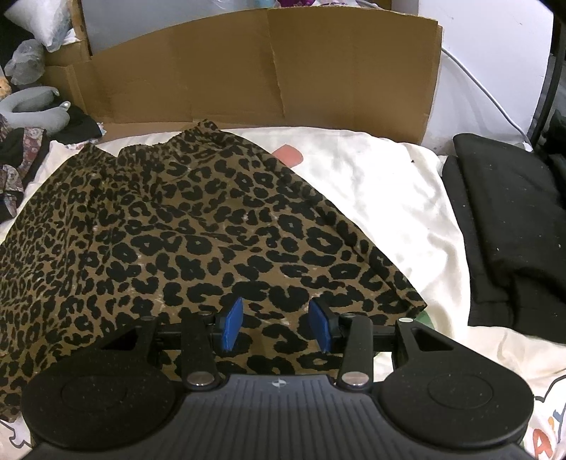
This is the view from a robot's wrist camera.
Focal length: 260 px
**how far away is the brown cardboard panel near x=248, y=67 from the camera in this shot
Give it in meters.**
Around 0.361 meters.

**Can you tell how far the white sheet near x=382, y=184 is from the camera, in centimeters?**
Estimated at 28.5 centimeters.

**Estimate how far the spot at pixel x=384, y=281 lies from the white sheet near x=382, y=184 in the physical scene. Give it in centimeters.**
Looks like 13.2 centimeters.

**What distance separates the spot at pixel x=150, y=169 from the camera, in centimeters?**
I'd estimate 32.2 centimeters.

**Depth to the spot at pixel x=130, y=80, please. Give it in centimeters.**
The spot at pixel x=130, y=80 sits about 45.3 centimeters away.

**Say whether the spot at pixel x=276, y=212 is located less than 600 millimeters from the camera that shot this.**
yes

